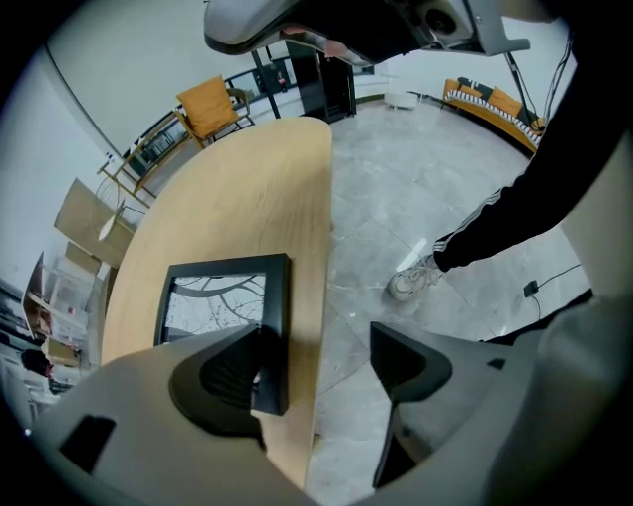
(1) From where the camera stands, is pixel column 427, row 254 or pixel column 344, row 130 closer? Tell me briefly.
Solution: Should be pixel column 427, row 254.
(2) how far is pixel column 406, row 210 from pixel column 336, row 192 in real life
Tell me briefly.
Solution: The distance is about 0.382 meters.
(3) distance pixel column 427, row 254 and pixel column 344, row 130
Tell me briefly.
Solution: Best guess: 1.276 meters.
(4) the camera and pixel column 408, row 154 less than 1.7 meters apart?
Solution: Yep.
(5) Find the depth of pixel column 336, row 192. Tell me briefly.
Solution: Looks like 0.790 meters.
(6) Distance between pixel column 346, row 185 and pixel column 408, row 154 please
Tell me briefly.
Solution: About 0.581 meters, straight-line.
